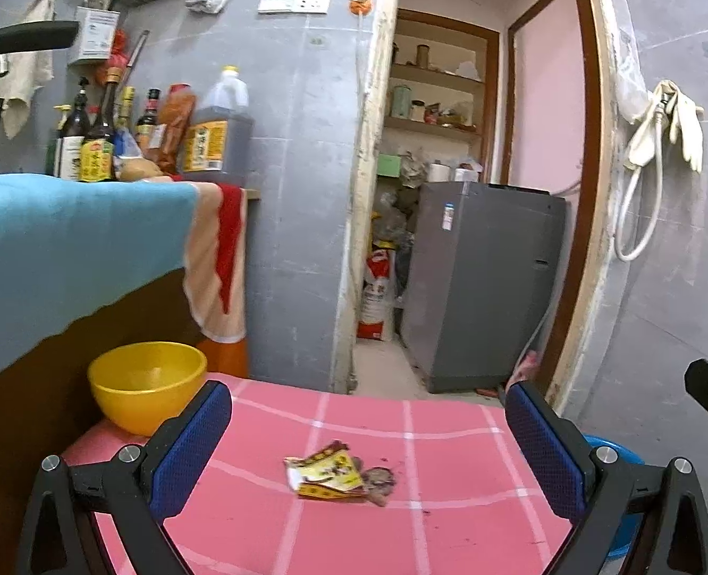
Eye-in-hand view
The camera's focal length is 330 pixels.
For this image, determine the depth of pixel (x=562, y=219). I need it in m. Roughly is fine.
1.10
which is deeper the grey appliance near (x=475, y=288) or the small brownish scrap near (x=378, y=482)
grey appliance
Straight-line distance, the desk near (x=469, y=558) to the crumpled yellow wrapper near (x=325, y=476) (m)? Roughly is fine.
0.15
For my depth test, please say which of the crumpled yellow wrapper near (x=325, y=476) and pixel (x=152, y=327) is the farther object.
pixel (x=152, y=327)
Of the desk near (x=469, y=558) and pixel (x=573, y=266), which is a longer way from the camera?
pixel (x=573, y=266)
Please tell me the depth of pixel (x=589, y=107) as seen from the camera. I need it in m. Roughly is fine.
0.72
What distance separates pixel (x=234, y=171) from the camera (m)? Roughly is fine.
0.53
